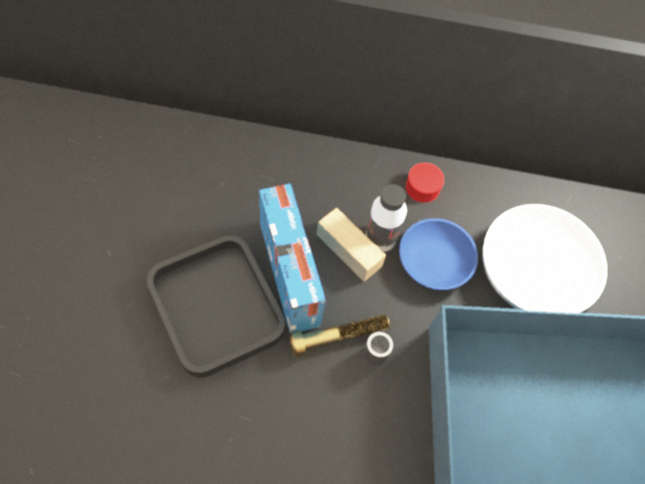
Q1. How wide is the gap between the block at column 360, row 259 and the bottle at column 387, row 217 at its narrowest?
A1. around 1 centimeter

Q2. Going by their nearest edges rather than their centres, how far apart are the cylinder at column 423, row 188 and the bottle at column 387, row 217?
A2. around 6 centimeters

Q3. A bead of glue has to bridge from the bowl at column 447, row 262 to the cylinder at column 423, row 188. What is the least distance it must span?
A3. around 4 centimeters

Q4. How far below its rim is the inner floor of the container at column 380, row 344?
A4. around 3 centimeters

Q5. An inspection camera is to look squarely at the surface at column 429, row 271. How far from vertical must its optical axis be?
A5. around 2°

